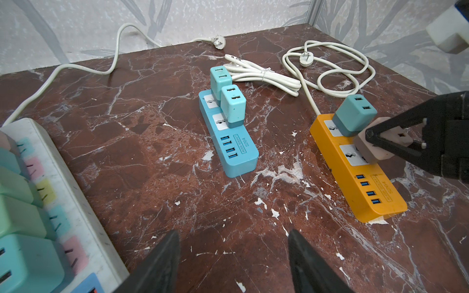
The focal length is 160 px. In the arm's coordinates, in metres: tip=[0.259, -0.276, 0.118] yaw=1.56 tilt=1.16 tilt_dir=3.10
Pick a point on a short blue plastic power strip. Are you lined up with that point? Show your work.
Short blue plastic power strip: pixel (235, 152)
Going straight down, the gripper lands at: (225, 263)
Error right in the picture ≈ 0.009 m
Error up in the picture ≈ 0.117 m
Picture right, in the arm's axes = (cos(yaw), sin(yaw)) = (cos(1.56), sin(1.56)) = (0.011, 1.000)
Picture up, in the arm's axes = (-sin(yaw), cos(yaw)) = (-1.000, 0.011)
Move = error right × picture right + error up × picture up = 0.009 × (0.011, 1.000) + 0.117 × (-1.000, 0.011) = (-0.117, 0.010) m
Goal = tip + move = (0.259, -0.276) + (-0.117, 0.010) = (0.142, -0.266) m
Distance to move = √((-0.117)² + 0.010²) = 0.117 m
Lined up (within 0.02 m)? 0.117 ≥ 0.02, so no
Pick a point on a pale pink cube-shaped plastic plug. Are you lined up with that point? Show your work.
Pale pink cube-shaped plastic plug: pixel (374, 156)
Going straight down, the gripper lands at: (225, 263)
Error right in the picture ≈ 0.186 m
Error up in the picture ≈ 0.103 m
Picture right, in the arm's axes = (cos(yaw), sin(yaw)) = (cos(1.56), sin(1.56)) = (0.011, 1.000)
Picture up, in the arm's axes = (-sin(yaw), cos(yaw)) = (-1.000, 0.011)
Move = error right × picture right + error up × picture up = 0.186 × (0.011, 1.000) + 0.103 × (-1.000, 0.011) = (-0.101, 0.187) m
Goal = tip + move = (0.259, -0.276) + (-0.101, 0.187) = (0.158, -0.089) m
Distance to move = √((-0.101)² + 0.187²) = 0.213 m
Lined up (within 0.02 m)? 0.213 ≥ 0.02, so no
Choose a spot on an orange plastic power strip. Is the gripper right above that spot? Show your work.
Orange plastic power strip: pixel (360, 182)
Going straight down, the gripper lands at: (225, 263)
Error right in the picture ≈ 0.170 m
Error up in the picture ≈ 0.079 m
Picture right, in the arm's axes = (cos(yaw), sin(yaw)) = (cos(1.56), sin(1.56)) = (0.011, 1.000)
Picture up, in the arm's axes = (-sin(yaw), cos(yaw)) = (-1.000, 0.011)
Move = error right × picture right + error up × picture up = 0.170 × (0.011, 1.000) + 0.079 × (-1.000, 0.011) = (-0.077, 0.171) m
Goal = tip + move = (0.259, -0.276) + (-0.077, 0.171) = (0.182, -0.105) m
Distance to move = √((-0.077)² + 0.171²) = 0.188 m
Lined up (within 0.02 m)? 0.188 ≥ 0.02, so no
